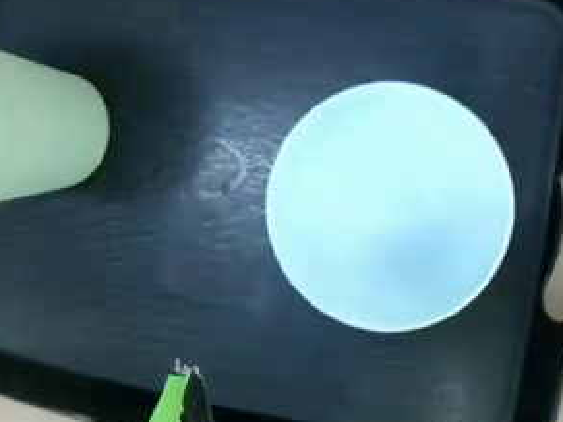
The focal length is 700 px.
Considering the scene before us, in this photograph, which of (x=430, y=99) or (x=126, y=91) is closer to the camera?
(x=430, y=99)

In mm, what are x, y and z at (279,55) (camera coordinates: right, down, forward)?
(-2, -85, 379)

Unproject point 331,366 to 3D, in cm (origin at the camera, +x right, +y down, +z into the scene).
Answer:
(2.7, 8.7, 38.4)

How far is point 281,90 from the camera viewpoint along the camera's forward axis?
0.380 metres

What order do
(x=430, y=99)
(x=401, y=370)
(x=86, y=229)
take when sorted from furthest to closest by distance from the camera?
(x=86, y=229) > (x=401, y=370) > (x=430, y=99)

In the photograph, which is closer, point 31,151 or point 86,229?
point 31,151

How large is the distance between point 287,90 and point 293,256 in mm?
101

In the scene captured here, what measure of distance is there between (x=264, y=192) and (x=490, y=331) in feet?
0.475

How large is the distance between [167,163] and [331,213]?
11.4cm

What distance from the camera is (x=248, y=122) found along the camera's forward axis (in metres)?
0.385

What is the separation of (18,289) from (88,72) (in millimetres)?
142

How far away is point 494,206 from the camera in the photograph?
1.008 ft

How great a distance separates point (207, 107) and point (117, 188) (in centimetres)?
7.3

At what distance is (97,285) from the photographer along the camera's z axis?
41.3 centimetres

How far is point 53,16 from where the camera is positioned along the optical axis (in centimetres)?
41.0

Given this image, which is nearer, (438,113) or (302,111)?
(438,113)

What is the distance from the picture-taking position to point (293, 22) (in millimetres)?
376

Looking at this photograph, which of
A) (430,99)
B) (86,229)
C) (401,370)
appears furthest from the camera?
(86,229)

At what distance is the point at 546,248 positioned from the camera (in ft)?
1.162

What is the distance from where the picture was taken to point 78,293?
1.367ft

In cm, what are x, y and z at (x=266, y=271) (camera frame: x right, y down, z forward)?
(-0.9, 3.4, 38.7)

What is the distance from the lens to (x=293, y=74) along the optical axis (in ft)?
1.241

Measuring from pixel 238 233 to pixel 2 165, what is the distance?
141 millimetres
